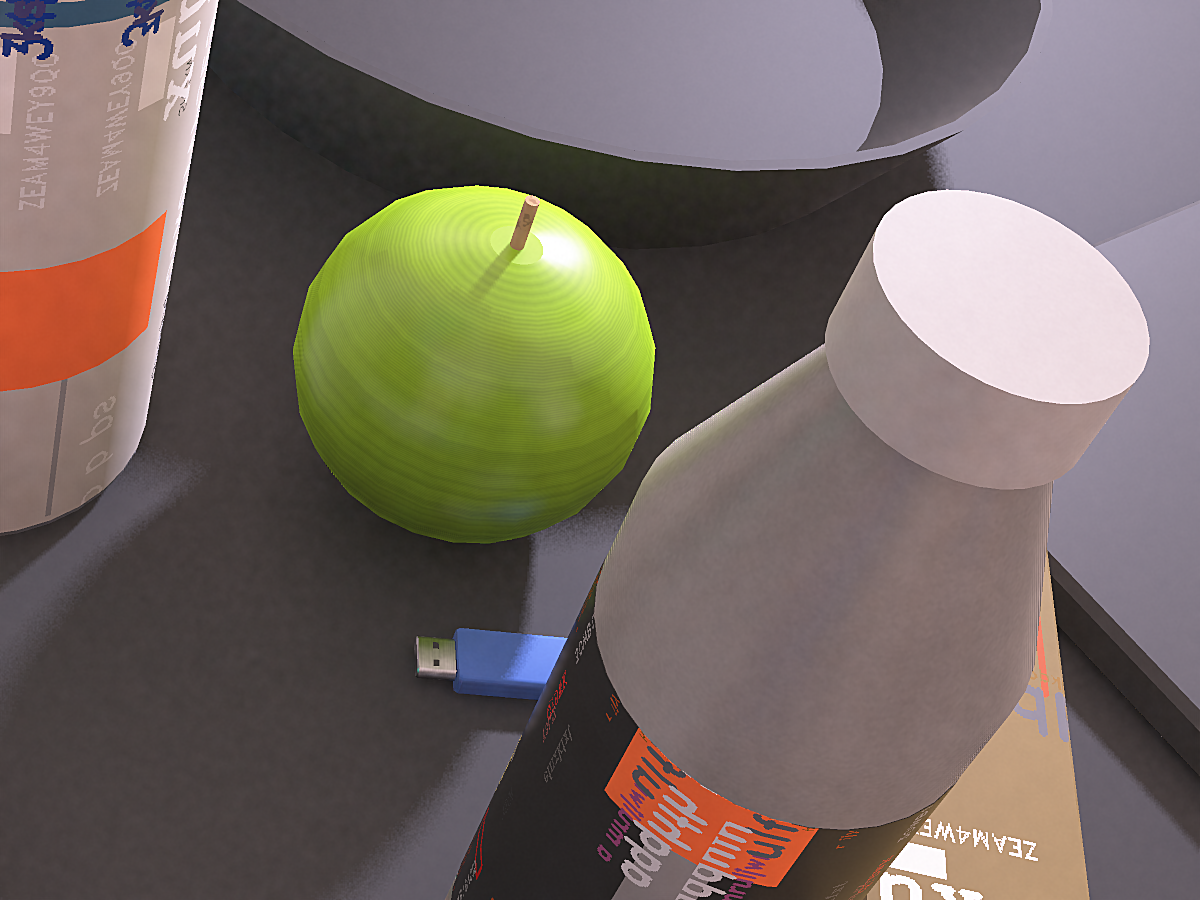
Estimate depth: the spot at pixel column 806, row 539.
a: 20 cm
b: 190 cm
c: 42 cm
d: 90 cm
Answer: a
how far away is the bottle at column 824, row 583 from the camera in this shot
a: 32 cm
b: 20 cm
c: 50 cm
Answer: b
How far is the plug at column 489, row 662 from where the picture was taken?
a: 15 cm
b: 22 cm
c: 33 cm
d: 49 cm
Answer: c
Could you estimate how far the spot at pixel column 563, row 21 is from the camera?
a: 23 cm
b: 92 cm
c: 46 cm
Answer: c
